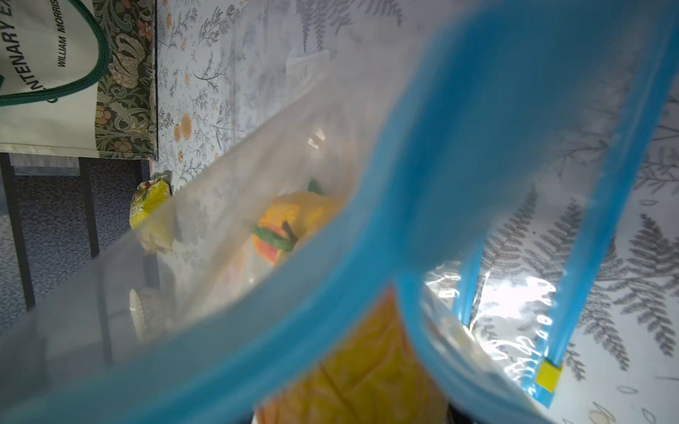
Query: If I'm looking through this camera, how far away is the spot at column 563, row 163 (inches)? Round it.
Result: 5 inches
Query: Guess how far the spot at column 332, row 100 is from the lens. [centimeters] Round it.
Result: 21 centimeters
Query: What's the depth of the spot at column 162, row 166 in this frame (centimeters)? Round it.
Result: 48 centimeters
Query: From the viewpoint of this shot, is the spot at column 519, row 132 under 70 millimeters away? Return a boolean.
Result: false
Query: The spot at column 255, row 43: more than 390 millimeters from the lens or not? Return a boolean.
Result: false
